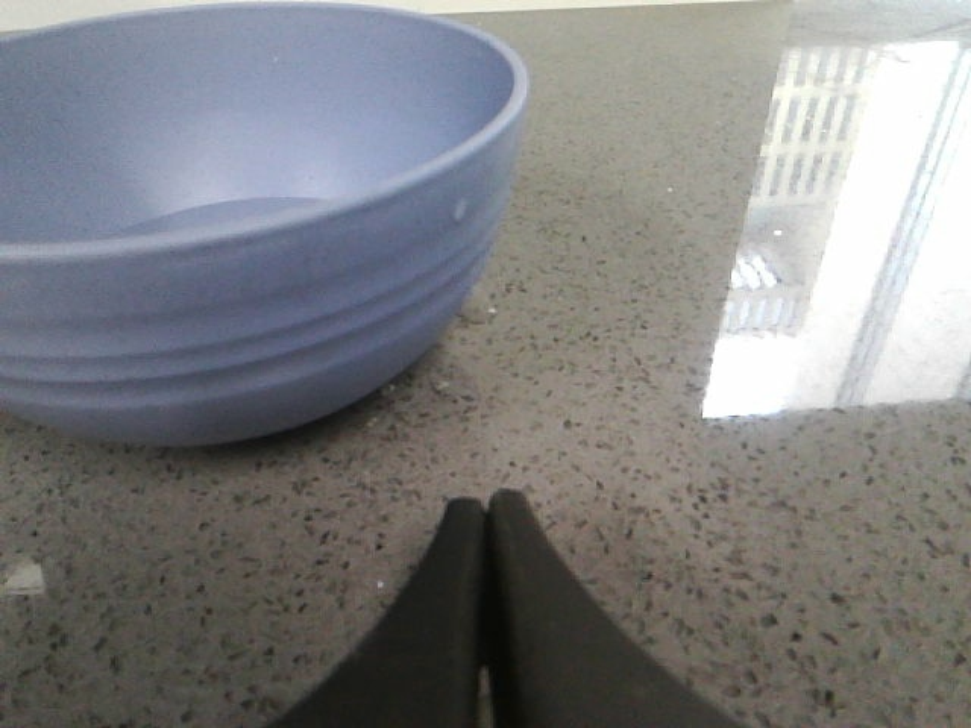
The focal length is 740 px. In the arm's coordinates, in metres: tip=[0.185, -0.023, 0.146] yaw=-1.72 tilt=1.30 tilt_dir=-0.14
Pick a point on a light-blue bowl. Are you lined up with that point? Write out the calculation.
Light-blue bowl: at (228, 228)
Spot straight below the gripper: (503, 657)
Error right in the image ≈ -0.036 m
Error up in the image ≈ 0.023 m
Image right, in the arm's axes = (cos(yaw), sin(yaw)) = (cos(-1.72), sin(-1.72)) = (-0.149, -0.989)
Image up, in the arm's axes = (-sin(yaw), cos(yaw)) = (0.989, -0.149)
Move = error right × image right + error up × image up = -0.036 × (-0.149, -0.989) + 0.023 × (0.989, -0.149) = (0.028, 0.032) m
New position = tip + move = (0.185, -0.023) + (0.028, 0.032) = (0.213, 0.009) m
Distance to move = √(0.028² + 0.032²) = 0.043 m
Lined up (within 0.02 m)? 0.043 ≥ 0.02, so no
